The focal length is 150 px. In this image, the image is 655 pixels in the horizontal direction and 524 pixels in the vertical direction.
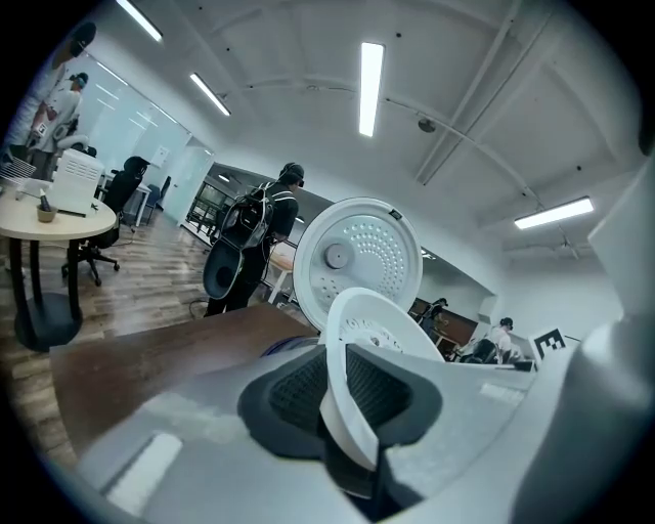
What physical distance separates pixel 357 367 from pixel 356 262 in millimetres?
204

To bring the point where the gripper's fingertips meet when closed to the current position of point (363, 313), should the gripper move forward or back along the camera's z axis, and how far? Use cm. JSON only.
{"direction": "forward", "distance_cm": 6.5}

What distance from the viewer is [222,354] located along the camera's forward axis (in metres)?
0.307

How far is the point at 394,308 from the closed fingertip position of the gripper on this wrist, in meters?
0.105

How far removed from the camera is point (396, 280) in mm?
310

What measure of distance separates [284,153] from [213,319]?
3.893 meters

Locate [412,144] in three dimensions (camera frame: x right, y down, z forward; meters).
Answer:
(1.369, -2.109, 2.068)

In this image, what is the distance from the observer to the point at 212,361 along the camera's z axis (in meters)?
0.269

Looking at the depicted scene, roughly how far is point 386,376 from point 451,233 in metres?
3.528

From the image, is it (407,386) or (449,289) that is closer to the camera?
(407,386)

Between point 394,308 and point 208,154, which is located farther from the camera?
point 208,154

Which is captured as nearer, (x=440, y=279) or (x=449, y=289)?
(x=449, y=289)

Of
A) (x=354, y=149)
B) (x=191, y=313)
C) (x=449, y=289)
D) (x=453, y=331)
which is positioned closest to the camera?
(x=191, y=313)

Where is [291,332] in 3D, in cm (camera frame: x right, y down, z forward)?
(-17.2, 26.7, 59.4)

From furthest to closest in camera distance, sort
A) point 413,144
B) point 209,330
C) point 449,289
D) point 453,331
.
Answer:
point 449,289 → point 453,331 → point 413,144 → point 209,330

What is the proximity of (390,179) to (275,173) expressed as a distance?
2.471 m

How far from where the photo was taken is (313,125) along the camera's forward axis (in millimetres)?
2746

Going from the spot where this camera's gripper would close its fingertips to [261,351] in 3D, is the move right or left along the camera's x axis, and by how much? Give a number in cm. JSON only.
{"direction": "left", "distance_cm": 22.0}

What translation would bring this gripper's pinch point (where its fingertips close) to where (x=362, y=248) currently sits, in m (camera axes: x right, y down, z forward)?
(0.046, -0.088, 0.168)

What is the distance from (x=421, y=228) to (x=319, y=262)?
306.0 centimetres

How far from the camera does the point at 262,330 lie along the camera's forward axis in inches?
19.86

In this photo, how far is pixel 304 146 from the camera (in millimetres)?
2926

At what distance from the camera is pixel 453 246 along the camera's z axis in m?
2.598

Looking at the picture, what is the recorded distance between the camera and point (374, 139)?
2.403m

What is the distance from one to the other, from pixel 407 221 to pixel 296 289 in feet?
0.815

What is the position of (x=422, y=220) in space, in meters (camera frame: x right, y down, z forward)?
(1.722, -0.905, 2.688)

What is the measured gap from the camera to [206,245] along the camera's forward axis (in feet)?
10.090
